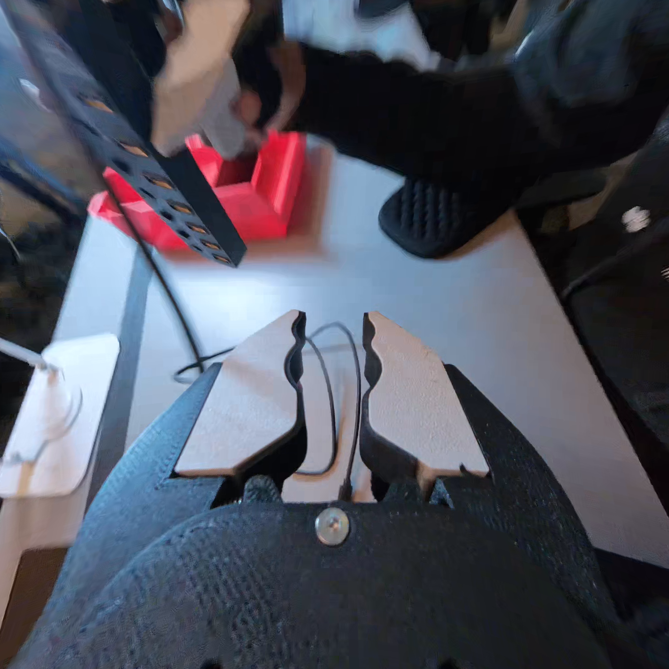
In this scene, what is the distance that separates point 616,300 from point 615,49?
0.657ft

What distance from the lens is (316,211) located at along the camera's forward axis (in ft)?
1.468

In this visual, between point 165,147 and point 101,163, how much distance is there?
62 mm

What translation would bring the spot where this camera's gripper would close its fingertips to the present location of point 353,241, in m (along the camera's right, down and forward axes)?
(0.028, -0.125, 0.261)

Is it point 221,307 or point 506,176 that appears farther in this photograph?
point 221,307

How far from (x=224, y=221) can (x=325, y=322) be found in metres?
0.208

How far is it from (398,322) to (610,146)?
0.270 m

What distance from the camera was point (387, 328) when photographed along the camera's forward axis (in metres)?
0.113

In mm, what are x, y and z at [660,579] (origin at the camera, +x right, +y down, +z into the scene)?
(235, 177, 203)

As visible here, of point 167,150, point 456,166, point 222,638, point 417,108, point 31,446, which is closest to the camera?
point 222,638

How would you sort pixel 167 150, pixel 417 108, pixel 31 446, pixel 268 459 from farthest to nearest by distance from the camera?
pixel 31 446 → pixel 417 108 → pixel 167 150 → pixel 268 459

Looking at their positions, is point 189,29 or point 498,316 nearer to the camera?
point 189,29

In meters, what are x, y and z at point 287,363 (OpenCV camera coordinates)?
(-0.016, 0.010, 0.094)

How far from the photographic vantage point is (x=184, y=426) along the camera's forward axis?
72 mm

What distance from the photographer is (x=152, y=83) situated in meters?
0.128

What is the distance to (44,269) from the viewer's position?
1.858 meters

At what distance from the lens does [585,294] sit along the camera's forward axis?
11.28 inches

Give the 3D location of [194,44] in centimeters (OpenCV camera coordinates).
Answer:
(-6.6, -13.7, 13.3)

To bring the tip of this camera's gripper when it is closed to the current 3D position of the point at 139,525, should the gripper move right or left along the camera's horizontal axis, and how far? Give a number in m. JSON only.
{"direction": "left", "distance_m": 0.037}

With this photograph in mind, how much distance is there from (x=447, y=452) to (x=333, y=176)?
49.3 centimetres

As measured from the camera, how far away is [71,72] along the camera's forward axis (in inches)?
4.35

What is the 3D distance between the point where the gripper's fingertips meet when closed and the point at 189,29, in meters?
0.155

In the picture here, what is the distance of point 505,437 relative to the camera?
7.0 cm

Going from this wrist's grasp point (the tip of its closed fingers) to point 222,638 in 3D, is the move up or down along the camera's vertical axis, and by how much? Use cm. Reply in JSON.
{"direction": "down", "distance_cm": 5.1}

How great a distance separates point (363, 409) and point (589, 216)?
0.540 meters

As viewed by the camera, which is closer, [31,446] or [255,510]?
[255,510]

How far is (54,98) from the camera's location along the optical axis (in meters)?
0.128
